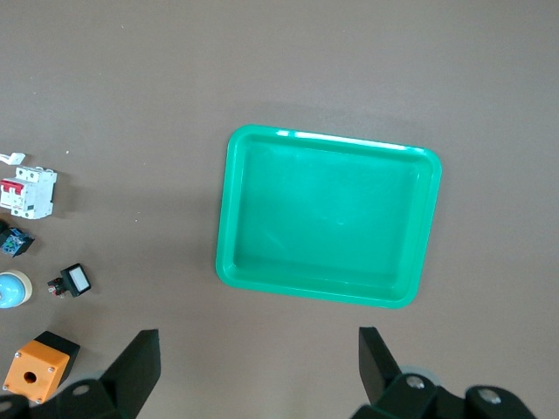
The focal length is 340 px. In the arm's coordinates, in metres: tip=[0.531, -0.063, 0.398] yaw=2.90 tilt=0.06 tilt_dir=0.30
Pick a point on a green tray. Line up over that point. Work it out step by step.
Green tray: pixel (327, 214)
Spot straight below the gripper: (284, 211)
Error right in the picture ≈ 0.070 m
Error up in the picture ≈ -0.005 m
Picture right, in the arm's axes = (cos(yaw), sin(yaw)) = (cos(2.90), sin(2.90)) = (-0.971, 0.239)
Picture up, in the arm's axes = (-sin(yaw), cos(yaw)) = (-0.239, -0.971)
Move = error right * picture right + error up * picture up = 0.070 * (-0.971, 0.239) + (-0.005) * (-0.239, -0.971) = (-0.067, 0.022) m
New position = tip + move = (0.531, -0.063) + (-0.067, 0.022) = (0.464, -0.041) m
Length of the move = sqrt((-0.067)^2 + 0.022^2) = 0.071 m
Lined up already (within 0.02 m)? 0.071 >= 0.02, so no
